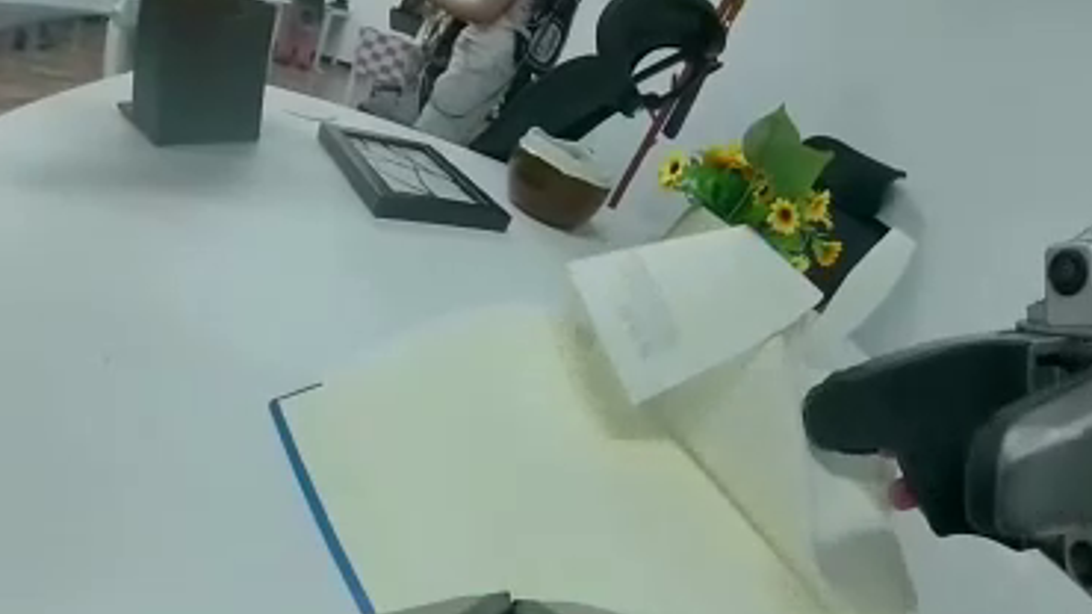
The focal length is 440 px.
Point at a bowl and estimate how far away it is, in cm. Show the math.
Position in the image: (562, 187)
Endpoints: (512, 160), (605, 206)
Size in the image = √((605 - 512)² + (206 - 160)²) = 104 px
Real size ≈ 9.3 cm
Depth = focal length · real size / size in the image = 440 · 9.3 / 104 = 39.3 cm
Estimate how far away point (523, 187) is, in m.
0.385
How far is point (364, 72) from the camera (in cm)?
310.7
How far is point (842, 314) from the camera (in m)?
0.647
